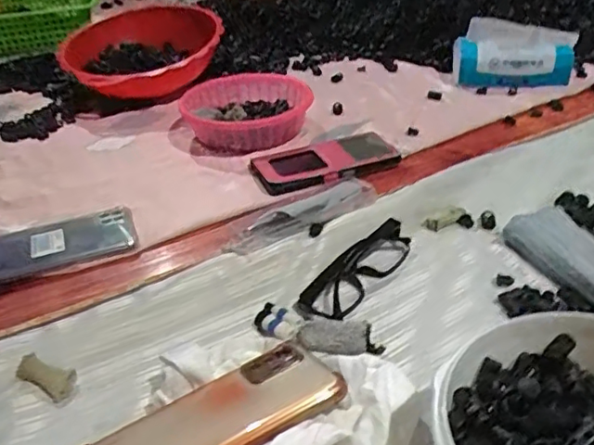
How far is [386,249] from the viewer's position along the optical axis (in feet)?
1.756

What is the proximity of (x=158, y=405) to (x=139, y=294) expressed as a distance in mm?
153

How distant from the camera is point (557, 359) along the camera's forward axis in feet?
1.111

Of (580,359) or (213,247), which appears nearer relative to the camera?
(580,359)

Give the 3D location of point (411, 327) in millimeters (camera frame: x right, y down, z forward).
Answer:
(91, 84, 460)

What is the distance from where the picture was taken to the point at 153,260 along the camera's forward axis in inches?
22.23

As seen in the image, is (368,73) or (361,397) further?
(368,73)

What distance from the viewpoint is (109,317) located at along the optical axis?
494 millimetres

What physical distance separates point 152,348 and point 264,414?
0.152m

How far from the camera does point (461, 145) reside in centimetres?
73.6

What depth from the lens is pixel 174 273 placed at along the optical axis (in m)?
0.547

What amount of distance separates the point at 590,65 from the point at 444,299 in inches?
24.96

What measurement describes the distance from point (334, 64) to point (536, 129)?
47.6 cm

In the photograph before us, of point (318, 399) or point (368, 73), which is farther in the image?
point (368, 73)

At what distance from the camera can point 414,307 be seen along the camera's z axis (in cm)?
47.7

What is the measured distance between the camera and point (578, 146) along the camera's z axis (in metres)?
0.681

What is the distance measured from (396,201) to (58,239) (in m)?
0.349

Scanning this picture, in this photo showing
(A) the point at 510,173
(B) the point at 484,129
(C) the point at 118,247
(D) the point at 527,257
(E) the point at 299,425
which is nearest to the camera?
(E) the point at 299,425

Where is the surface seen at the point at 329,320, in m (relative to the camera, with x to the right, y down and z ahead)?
(0.026, 0.076, 0.448)

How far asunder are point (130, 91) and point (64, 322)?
0.499 meters

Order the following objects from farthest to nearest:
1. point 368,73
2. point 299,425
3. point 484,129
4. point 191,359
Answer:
point 368,73, point 484,129, point 191,359, point 299,425

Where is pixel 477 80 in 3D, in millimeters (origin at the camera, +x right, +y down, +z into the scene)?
(270, -213, 867)

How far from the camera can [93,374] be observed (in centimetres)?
44.5
